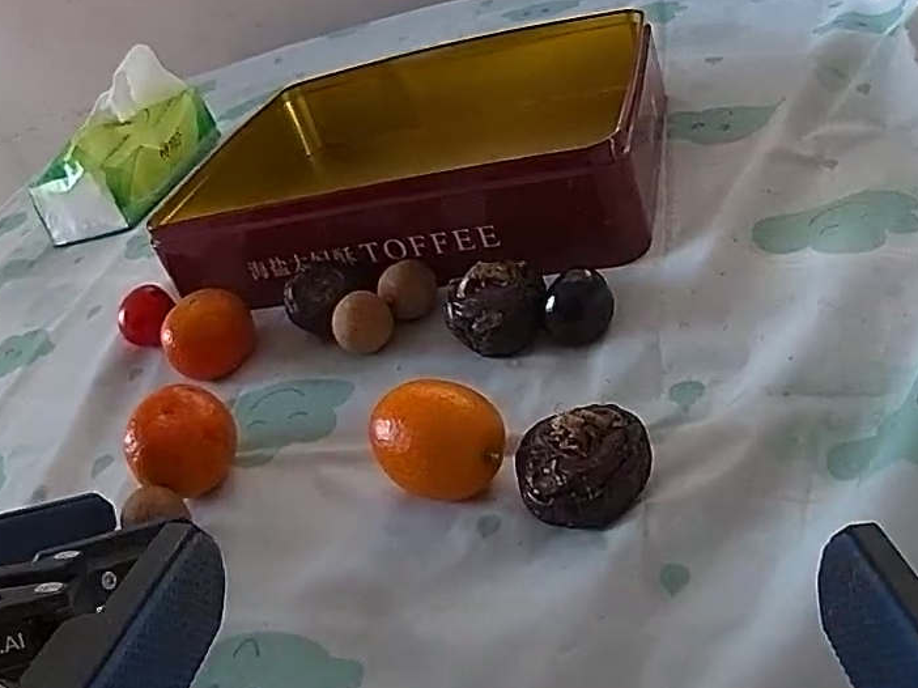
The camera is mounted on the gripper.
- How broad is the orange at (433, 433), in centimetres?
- about 4.0 centimetres
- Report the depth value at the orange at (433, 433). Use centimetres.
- about 22.2 centimetres
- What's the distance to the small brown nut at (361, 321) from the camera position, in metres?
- about 0.301 metres
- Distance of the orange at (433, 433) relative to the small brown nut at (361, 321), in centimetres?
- about 9.2 centimetres
